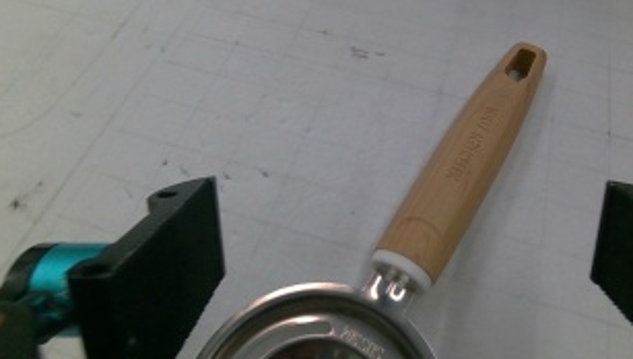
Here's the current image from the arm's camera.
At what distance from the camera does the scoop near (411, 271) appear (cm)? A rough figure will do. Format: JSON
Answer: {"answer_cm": 13}
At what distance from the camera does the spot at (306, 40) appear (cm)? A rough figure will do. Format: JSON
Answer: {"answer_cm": 21}
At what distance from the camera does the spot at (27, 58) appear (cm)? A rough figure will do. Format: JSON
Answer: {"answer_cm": 21}
